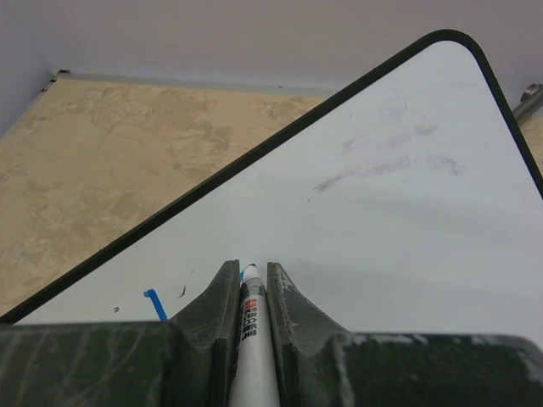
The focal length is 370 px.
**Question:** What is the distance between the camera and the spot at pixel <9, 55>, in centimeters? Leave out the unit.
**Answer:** 69.8

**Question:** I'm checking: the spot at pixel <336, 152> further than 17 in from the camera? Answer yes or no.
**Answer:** no

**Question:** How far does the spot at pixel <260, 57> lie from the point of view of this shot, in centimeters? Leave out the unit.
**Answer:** 55.7

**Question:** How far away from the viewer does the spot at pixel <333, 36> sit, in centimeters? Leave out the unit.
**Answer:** 48.6

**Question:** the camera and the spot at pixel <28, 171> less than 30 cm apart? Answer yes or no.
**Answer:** no

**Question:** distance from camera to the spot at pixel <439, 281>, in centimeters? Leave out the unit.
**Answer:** 18.9

